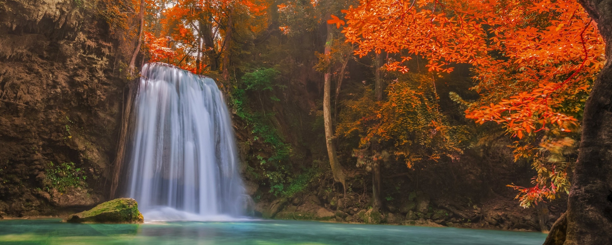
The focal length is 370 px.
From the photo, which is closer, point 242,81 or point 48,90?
point 48,90

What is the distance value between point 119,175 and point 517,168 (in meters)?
13.7

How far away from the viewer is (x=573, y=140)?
5.13m

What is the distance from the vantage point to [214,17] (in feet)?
60.7

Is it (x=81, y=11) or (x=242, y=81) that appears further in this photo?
(x=242, y=81)

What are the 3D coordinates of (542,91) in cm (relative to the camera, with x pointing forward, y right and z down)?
(363, 233, -31)

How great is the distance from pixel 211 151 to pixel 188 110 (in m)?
1.80

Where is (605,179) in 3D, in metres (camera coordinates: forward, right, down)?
(2.64, 2.14, 0.41)

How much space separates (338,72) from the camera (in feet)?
53.7

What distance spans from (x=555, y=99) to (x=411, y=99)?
8.04m

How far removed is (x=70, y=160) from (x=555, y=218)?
15.0 m

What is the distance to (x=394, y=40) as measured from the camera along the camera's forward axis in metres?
5.07

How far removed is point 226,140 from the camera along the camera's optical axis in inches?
596

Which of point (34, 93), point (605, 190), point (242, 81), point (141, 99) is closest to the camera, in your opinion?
point (605, 190)

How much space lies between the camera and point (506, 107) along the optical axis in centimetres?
321

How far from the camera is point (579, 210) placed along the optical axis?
270cm

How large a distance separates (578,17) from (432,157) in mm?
7357

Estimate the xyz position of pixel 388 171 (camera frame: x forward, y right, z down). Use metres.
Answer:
(14.50, 3.21, 1.91)

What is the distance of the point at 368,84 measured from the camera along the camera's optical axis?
15963 millimetres

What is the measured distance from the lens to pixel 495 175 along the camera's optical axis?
44.7ft

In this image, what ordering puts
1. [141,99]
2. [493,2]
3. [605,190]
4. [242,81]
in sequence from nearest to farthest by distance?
1. [605,190]
2. [493,2]
3. [141,99]
4. [242,81]

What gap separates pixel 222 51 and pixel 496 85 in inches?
503

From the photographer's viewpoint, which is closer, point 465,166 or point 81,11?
point 81,11
